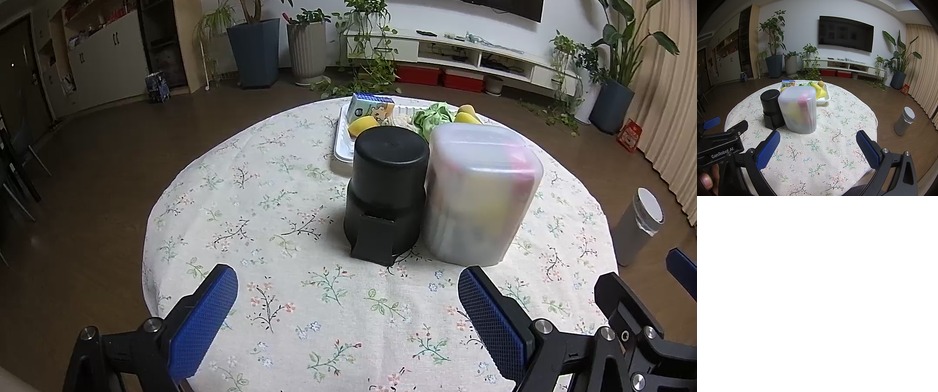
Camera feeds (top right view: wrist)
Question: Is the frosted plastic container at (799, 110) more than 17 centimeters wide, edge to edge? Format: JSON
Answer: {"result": false}

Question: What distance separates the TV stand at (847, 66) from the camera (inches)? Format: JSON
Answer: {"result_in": 73.9}

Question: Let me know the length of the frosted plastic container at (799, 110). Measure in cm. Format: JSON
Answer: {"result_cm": 14.9}

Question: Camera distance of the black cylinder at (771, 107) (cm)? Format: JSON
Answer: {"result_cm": 25.5}

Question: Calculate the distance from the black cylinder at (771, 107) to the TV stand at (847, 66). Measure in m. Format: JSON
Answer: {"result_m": 2.010}

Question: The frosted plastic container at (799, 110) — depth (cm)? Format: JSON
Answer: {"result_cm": 23.6}

